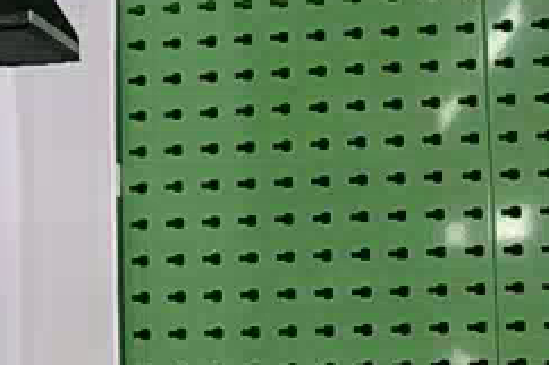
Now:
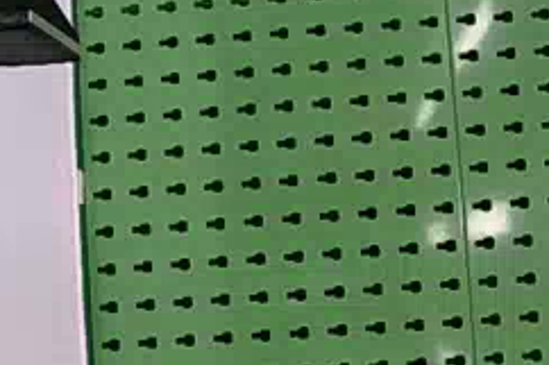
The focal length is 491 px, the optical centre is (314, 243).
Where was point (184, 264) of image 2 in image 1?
[215, 258]
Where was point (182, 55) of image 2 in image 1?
[220, 54]
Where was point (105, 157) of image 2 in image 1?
[142, 151]
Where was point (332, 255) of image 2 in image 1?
[360, 255]
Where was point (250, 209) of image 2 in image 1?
[281, 207]
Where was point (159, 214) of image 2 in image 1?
[193, 208]
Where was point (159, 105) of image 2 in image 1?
[197, 102]
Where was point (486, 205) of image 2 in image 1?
[515, 211]
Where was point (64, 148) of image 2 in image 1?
[105, 143]
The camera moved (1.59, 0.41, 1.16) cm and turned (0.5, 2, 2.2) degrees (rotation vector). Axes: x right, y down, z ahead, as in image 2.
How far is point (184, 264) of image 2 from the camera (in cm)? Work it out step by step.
Match in image 1: (215, 258)
Lens distortion: small
With the camera's turn undone = (215, 258) rotated by (-0.5, -2, -2.2) degrees = (198, 267)
Parallax in x = 198 - 184 = 14 px
Pixels from centre = 198 - 314 = -116 px
Depth = (focal length * move right - pixels from centre * move ahead) / parallax = (491 * 1.59 - (-116) * 1.16) / 14 = (780.69 - (-134.56)) / 14 = 915.25 / 14 = 65.4 cm
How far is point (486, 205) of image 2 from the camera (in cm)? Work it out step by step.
Match in image 1: (515, 211)
Lens distortion: small
With the camera's turn undone = (515, 211) rotated by (-0.5, -2, -2.2) degrees = (494, 208)
Parallax in x = 494 - 486 = 8 px, too small to triangulate
Estimated depth ~ 64.3 cm
